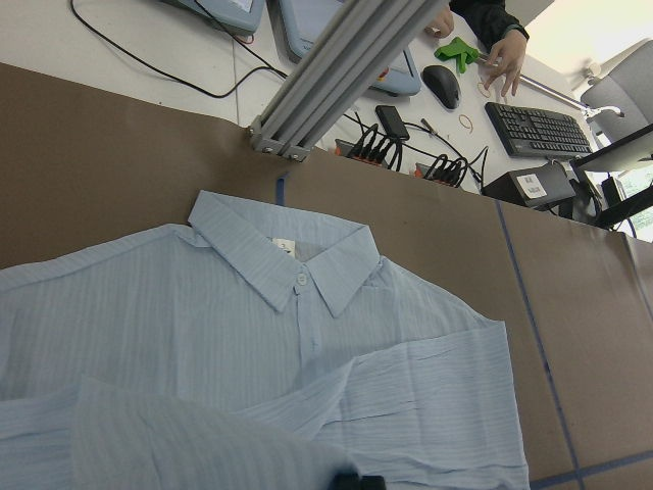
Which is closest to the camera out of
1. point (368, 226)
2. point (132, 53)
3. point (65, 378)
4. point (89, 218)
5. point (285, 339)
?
point (65, 378)

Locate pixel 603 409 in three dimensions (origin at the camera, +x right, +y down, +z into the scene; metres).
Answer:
(0.398, 0.234, 0.681)

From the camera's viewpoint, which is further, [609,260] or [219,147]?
[609,260]

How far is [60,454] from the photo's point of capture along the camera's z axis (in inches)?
12.18

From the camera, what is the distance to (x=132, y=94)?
23.20 inches

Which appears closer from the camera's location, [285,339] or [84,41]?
[285,339]

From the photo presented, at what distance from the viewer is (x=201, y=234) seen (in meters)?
0.435

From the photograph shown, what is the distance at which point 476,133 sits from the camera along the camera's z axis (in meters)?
1.048

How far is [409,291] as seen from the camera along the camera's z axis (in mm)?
559

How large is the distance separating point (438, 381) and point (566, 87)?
1.336 meters

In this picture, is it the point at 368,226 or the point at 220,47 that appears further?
the point at 220,47

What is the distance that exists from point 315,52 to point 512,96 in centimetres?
96.6

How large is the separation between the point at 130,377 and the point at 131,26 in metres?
0.497

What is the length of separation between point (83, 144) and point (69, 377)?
0.199 meters

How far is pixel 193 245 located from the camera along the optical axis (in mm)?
428

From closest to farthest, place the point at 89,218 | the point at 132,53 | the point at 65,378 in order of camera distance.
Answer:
the point at 65,378 → the point at 89,218 → the point at 132,53

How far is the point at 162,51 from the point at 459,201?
468mm

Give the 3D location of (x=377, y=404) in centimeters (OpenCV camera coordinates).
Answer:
(4.9, 15.3, 46.4)

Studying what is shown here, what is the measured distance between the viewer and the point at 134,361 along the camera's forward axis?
0.359m

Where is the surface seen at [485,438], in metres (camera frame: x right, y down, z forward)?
(0.173, 0.209, 0.519)

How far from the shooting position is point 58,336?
33.8 cm

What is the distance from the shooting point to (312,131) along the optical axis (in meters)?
0.500

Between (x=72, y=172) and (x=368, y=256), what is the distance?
30.2cm
